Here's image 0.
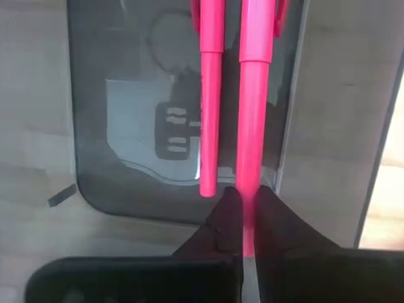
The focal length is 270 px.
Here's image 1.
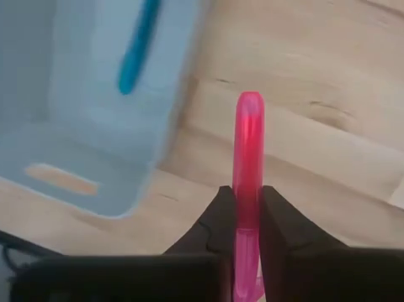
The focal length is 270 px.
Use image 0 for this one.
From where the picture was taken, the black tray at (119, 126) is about 159 millimeters away.
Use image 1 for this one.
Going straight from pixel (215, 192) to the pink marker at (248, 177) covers 160 millimeters.
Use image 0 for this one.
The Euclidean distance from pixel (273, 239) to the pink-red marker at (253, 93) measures 49 millimeters.
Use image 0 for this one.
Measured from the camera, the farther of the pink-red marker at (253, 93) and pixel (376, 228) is pixel (376, 228).
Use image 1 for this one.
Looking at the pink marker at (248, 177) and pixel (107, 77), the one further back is pixel (107, 77).
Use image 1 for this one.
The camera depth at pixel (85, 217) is 305 millimeters.
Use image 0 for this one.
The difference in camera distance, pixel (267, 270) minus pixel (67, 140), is -93 millimeters.
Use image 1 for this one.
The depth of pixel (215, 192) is 262 millimeters.
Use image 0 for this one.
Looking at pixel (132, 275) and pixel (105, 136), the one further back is pixel (105, 136).
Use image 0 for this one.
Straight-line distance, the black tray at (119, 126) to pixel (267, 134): 84 millimeters.
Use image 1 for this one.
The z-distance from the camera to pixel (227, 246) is 62 millimeters.
